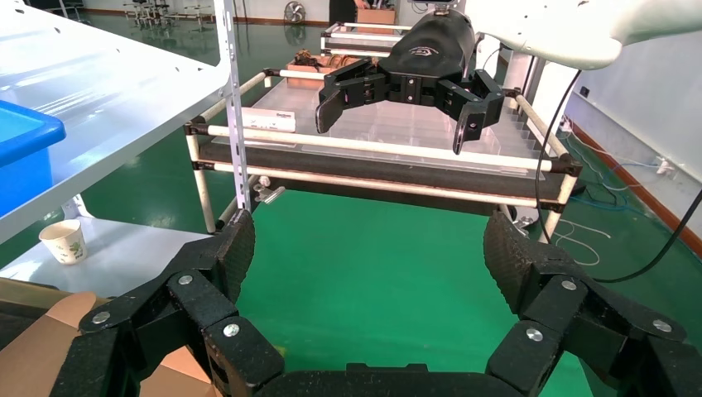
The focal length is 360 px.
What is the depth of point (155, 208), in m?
2.059
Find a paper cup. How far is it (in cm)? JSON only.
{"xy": [65, 241], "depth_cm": 76.3}
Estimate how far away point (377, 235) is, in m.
0.745
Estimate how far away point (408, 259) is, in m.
0.690
